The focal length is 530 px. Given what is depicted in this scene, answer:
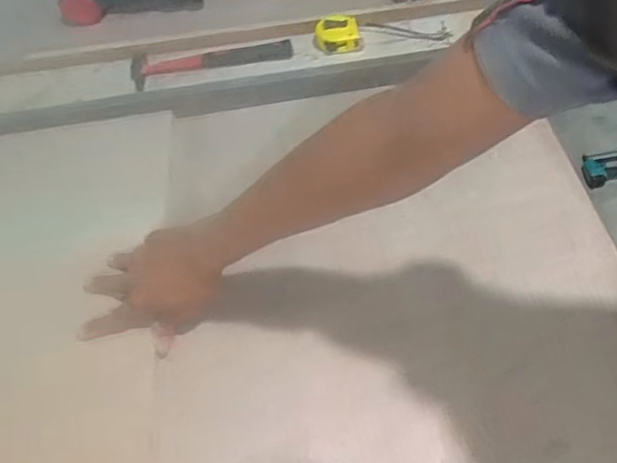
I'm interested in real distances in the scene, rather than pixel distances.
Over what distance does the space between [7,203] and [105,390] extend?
1.218 ft

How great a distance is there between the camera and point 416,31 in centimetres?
85.5

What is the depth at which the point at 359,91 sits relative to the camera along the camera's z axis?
831mm

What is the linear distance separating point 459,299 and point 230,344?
258mm

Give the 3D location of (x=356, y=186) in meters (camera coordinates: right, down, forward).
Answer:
(0.038, -0.034, 0.396)

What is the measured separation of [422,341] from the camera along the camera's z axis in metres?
0.560

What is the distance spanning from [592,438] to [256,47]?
2.423ft

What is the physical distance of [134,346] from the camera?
0.610 m

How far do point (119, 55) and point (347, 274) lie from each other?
0.583 metres

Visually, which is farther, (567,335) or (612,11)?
(567,335)

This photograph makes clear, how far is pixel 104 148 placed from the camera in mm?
833

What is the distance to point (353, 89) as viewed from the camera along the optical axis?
2.730 ft

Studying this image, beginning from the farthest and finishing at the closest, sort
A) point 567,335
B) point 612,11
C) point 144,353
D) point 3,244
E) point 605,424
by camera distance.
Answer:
1. point 3,244
2. point 144,353
3. point 567,335
4. point 605,424
5. point 612,11

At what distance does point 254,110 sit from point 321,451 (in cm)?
52.1

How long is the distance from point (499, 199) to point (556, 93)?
0.419 metres

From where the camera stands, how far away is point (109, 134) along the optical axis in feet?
2.750

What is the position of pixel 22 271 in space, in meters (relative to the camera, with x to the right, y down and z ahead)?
(-0.340, 0.048, 0.743)

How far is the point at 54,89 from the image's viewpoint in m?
0.962

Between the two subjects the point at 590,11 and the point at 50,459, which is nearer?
the point at 590,11

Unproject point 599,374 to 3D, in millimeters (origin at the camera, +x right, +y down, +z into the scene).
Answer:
(299, 149, 496)

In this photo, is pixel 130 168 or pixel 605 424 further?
pixel 130 168

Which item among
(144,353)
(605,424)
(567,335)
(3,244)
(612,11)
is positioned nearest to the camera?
(612,11)

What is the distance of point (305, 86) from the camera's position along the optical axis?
2.679 feet
